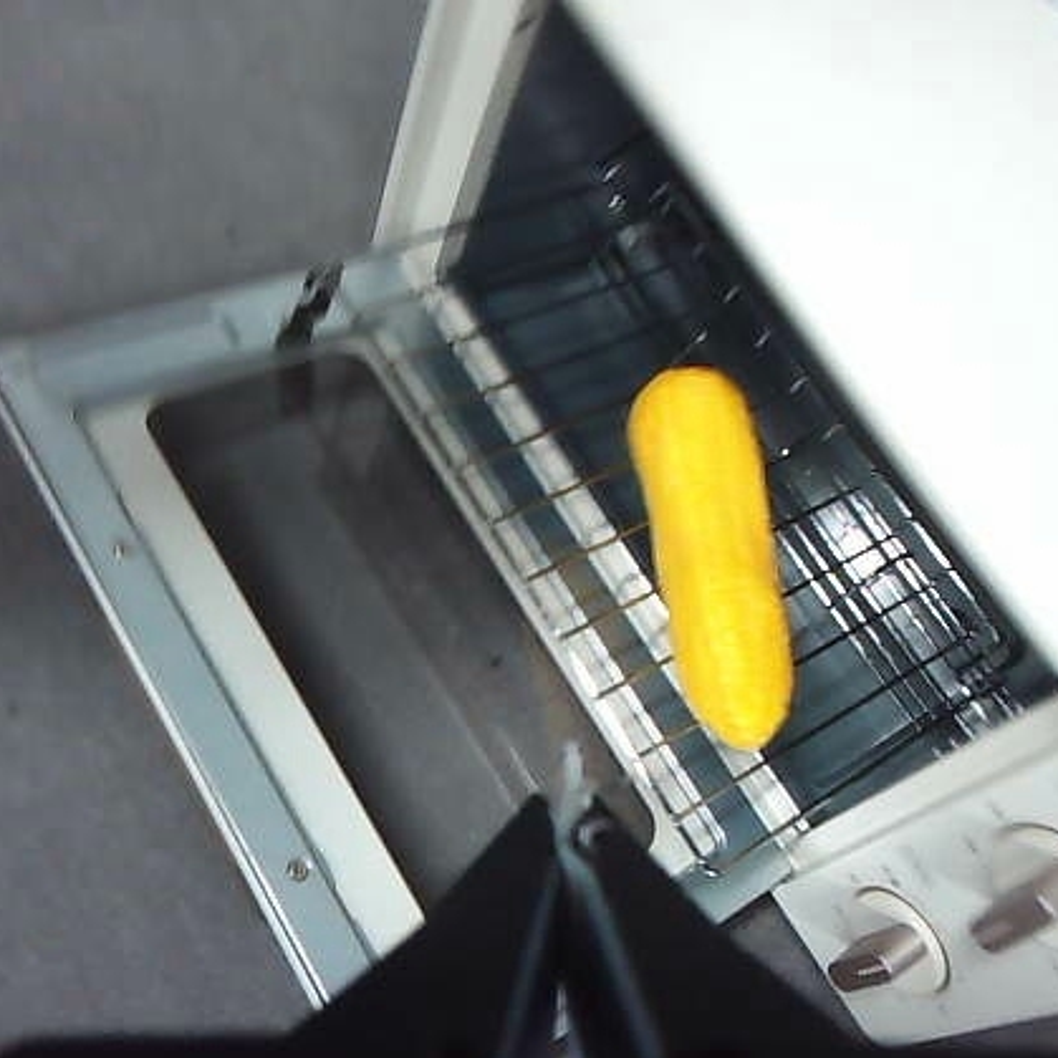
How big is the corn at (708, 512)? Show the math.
Real size ~ 12.9 cm
Endpoints: (680, 370), (756, 748)
Size in the image = sqrt((756 - 680)**2 + (748 - 370)**2) = 386 px
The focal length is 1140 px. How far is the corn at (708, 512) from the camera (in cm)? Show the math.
Distance from the camera = focal length * real size / size in the image = 1140 * 12.9 / 386 = 38.1 cm
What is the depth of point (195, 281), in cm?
48.0
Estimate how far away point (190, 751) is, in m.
0.37
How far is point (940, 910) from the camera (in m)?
0.34
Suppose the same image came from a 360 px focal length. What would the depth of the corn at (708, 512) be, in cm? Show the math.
Distance from the camera = focal length * real size / size in the image = 360 * 12.9 / 386 = 12.0 cm
